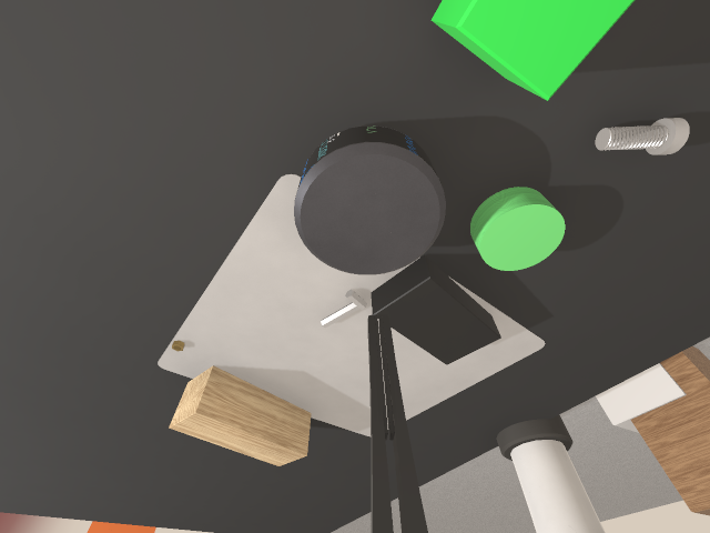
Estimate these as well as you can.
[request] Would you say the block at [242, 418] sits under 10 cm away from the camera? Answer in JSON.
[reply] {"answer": false}
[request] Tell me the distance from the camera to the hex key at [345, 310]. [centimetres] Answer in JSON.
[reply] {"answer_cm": 26.7}
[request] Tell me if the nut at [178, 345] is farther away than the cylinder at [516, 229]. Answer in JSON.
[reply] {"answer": true}
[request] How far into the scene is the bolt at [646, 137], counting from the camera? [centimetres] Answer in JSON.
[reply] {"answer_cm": 17.1}
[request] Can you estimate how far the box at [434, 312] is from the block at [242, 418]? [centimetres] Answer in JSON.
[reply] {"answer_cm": 22.3}
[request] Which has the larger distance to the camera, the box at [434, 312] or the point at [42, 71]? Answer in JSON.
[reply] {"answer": "box at [434, 312]"}
